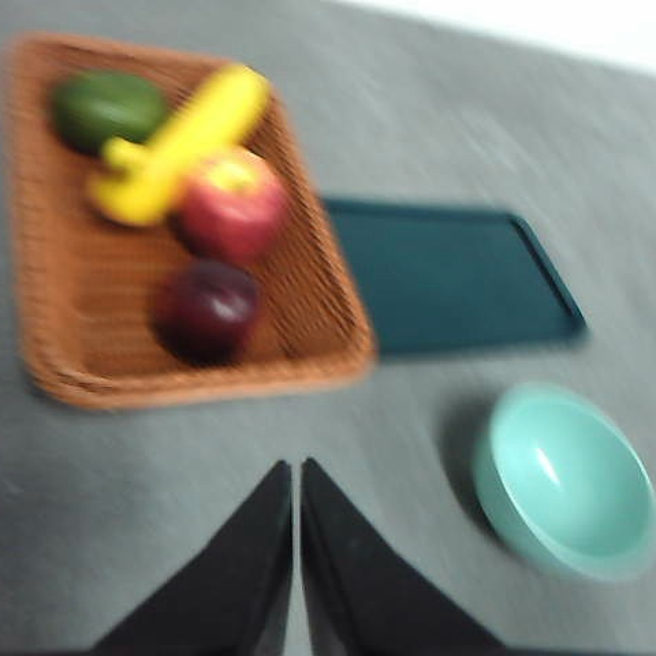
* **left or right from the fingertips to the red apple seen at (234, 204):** left
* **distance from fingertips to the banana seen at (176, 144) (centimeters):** 34.9
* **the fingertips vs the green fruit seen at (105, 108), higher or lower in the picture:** lower
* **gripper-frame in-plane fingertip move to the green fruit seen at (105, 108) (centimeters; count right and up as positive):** -13.1, 6.3
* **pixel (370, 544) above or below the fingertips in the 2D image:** below
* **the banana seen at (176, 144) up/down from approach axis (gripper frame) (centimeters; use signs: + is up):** 4.1
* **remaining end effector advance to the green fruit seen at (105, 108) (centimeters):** 34.6
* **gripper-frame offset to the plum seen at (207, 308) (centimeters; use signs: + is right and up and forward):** -5.2, -4.0, 22.7
